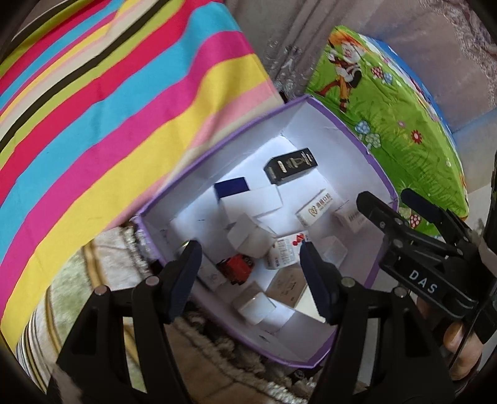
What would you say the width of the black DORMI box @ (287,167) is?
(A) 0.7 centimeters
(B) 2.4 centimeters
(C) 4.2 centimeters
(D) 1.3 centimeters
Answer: (C) 4.2 centimeters
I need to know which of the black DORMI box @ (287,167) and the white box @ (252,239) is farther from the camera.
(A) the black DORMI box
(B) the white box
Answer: (A) the black DORMI box
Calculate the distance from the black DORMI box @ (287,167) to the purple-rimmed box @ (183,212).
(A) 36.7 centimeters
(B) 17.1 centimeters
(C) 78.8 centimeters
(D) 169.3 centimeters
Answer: (B) 17.1 centimeters
